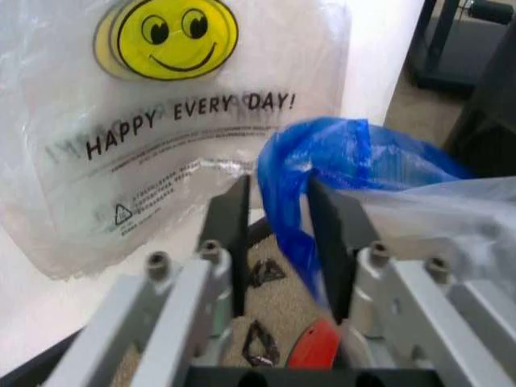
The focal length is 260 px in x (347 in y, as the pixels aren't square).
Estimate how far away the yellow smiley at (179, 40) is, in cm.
22.5
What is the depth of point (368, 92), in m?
0.540
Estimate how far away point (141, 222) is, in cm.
30.9
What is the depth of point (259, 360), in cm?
46.4
